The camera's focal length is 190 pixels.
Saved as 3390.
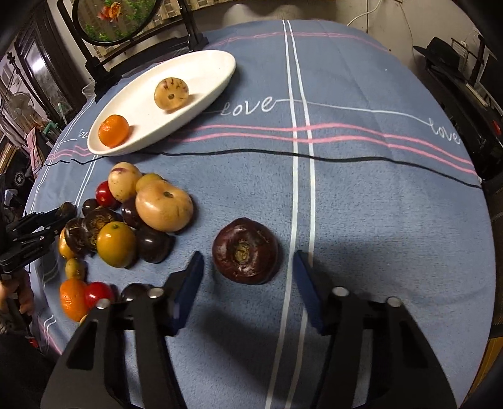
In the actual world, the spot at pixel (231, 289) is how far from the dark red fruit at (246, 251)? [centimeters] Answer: about 3.1 centimeters
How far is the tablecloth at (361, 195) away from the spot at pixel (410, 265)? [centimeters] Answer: about 6.4 centimeters
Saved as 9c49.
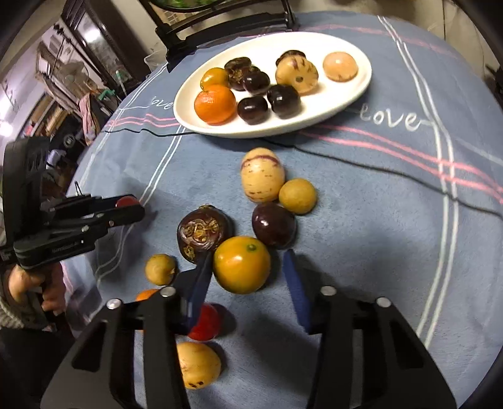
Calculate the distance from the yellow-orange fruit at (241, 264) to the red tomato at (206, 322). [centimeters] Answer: about 5.2 centimeters
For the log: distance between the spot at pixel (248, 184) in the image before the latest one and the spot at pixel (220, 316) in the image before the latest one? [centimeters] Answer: about 10.0 centimeters
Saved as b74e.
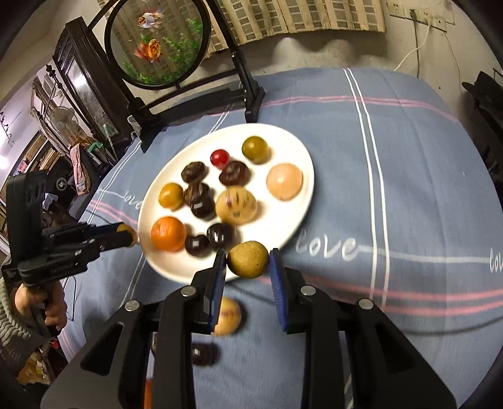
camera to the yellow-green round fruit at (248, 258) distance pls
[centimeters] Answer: about 11.7 centimeters
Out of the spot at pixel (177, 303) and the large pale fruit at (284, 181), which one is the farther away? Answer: the large pale fruit at (284, 181)
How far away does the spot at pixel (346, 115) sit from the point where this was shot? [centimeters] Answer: about 26.4 centimeters
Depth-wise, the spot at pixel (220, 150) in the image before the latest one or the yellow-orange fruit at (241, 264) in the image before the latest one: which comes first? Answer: the yellow-orange fruit at (241, 264) in the image before the latest one
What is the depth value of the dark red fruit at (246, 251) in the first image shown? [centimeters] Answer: about 11.5 centimeters
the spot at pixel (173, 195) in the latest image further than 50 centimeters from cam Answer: no
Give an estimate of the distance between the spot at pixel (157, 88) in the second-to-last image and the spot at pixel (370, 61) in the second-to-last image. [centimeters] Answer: about 44.4 centimeters
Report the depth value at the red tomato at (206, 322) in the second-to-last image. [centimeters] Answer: about 11.0 centimeters
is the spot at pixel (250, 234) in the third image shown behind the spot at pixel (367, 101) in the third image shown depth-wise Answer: no
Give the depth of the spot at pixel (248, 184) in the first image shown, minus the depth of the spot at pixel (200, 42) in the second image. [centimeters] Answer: -23.1 centimeters
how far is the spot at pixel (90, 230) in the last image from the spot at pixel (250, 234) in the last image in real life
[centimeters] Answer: about 19.8 centimeters
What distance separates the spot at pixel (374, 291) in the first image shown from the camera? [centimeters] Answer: about 9.6 centimeters
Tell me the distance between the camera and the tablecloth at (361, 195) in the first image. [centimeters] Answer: about 12.4 centimeters
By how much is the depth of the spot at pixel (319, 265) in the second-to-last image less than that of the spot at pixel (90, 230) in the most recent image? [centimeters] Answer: 5.3 centimeters
